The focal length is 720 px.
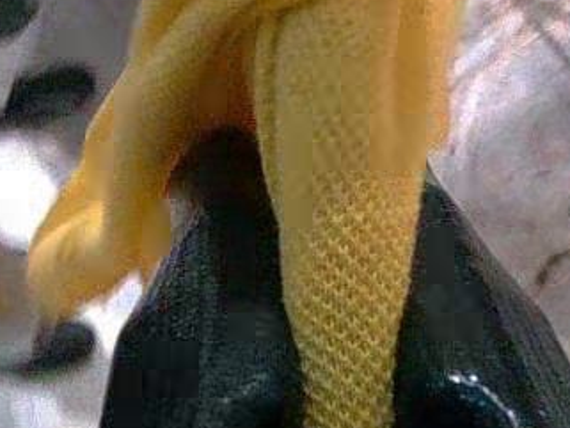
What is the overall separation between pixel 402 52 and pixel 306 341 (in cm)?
2.6

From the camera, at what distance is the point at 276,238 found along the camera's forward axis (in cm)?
6.5

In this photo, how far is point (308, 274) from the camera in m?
0.06

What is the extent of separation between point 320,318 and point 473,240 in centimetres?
1.8

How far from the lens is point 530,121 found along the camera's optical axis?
1.06m

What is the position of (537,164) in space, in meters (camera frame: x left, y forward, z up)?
(-0.358, 1.042, 0.072)

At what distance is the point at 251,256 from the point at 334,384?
1.2 centimetres

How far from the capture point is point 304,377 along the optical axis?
59 millimetres

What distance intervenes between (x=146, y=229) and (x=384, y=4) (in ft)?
0.17

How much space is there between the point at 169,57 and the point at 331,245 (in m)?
0.03

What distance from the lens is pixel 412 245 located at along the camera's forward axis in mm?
65

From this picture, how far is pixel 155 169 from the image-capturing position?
88 millimetres

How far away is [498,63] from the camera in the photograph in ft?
3.53

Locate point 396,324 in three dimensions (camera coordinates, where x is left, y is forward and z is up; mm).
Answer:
(-9, 60, -9)

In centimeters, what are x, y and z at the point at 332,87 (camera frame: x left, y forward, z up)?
(-0.4, 6.0, 1.1)

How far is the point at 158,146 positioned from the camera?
0.08 meters

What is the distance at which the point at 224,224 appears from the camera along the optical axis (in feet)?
0.22
